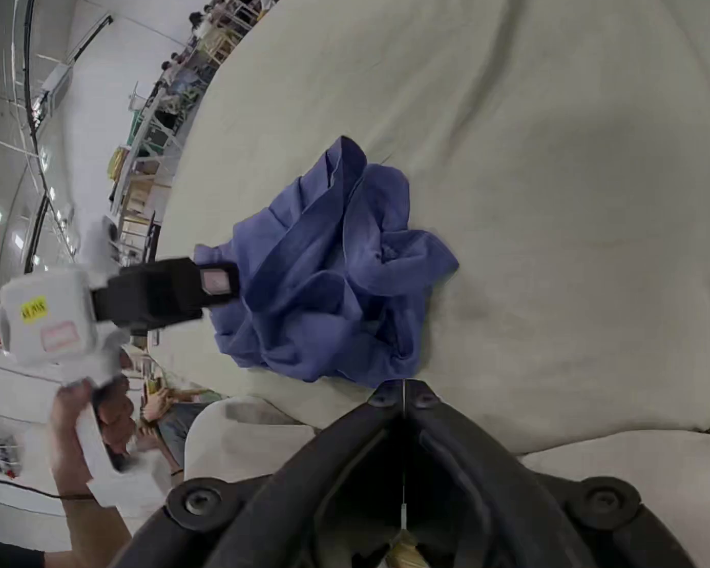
the point at (601, 405) distance from lens ... 4.3 in
the point at (212, 181) depth beyond the point at (569, 156) ... 18.6 in
dist the point at (212, 181) to the point at (212, 44) ... 208.0 in
deeper of the point at (212, 44) and the point at (632, 219) ... The point at (212, 44)
distance from camera to the point at (653, 266) ... 3.8 in
d(the point at (632, 219), the point at (653, 266)) ... 1.2 in
true distance the point at (569, 156) to the point at (601, 405) ... 5.8 in
sensor-to-point at (190, 274) distance ... 7.6 in
